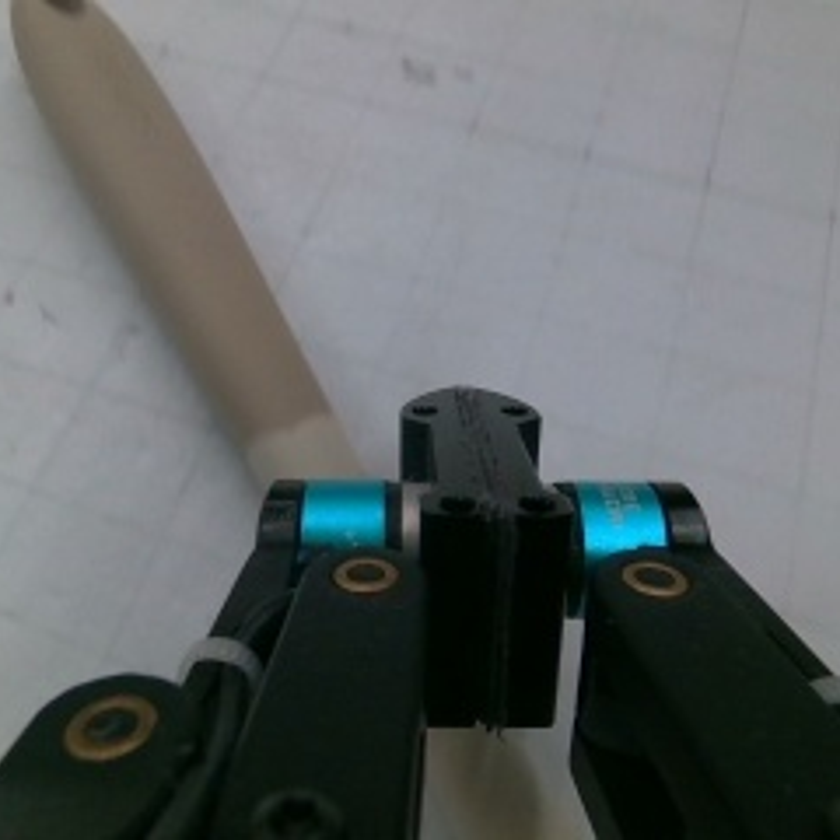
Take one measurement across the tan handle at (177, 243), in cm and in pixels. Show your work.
Actual size ≈ 2.0 cm
Opposite edges: (134, 268), (228, 214)
Size in pixels = √((228 − 134)² + (268 − 214)²) = 108 px
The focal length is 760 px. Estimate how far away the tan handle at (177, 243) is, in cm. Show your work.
Distance from the camera = focal length × actual size ÷ size in pixels = 760 × 2.0 ÷ 108 = 14.1 cm
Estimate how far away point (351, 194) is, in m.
0.150
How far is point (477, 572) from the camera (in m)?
0.071
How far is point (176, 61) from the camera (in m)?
0.166
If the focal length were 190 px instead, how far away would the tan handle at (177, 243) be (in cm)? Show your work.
Distance from the camera = focal length × actual size ÷ size in pixels = 190 × 2.0 ÷ 108 = 3.5 cm
